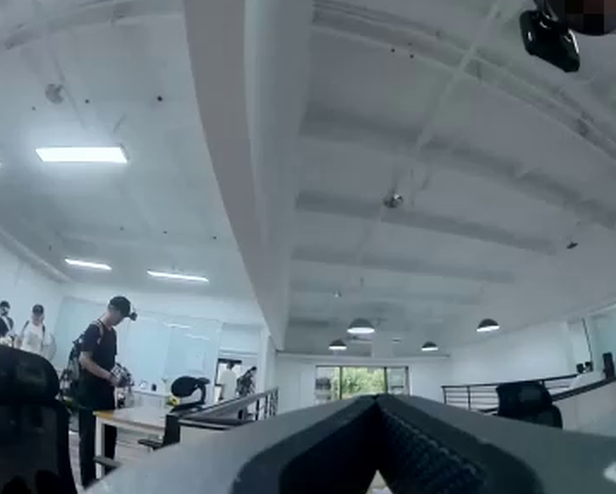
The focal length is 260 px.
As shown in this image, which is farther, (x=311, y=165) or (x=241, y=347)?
(x=241, y=347)

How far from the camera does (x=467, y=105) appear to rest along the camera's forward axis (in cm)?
213.2

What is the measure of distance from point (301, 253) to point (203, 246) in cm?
194.2

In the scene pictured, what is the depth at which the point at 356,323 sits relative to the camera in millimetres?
4661

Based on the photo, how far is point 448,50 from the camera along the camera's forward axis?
1560 millimetres

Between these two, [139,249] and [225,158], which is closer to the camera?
[225,158]

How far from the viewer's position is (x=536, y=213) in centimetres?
322.3

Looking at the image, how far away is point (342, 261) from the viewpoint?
508.1 cm

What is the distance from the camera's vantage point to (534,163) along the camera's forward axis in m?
2.46

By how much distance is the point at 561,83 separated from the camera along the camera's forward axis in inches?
53.63

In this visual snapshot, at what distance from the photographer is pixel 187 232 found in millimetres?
4881

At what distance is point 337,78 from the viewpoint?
2.22 meters

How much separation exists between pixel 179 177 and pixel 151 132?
0.78 metres

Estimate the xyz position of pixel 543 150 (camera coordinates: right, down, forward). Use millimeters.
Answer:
(2763, -1286, 2262)

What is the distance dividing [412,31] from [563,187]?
10.702 feet

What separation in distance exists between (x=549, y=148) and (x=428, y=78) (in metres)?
1.84

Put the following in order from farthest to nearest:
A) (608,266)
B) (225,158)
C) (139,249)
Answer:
1. (139,249)
2. (608,266)
3. (225,158)

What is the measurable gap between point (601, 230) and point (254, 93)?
6211 millimetres

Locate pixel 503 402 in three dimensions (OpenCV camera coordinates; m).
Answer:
(0.916, 0.758, 0.886)

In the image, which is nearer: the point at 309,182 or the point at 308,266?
the point at 309,182

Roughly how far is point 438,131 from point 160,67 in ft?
9.54

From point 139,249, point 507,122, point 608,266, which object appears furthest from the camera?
point 139,249

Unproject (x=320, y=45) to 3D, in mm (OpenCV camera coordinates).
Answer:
(25, -1723, 1957)
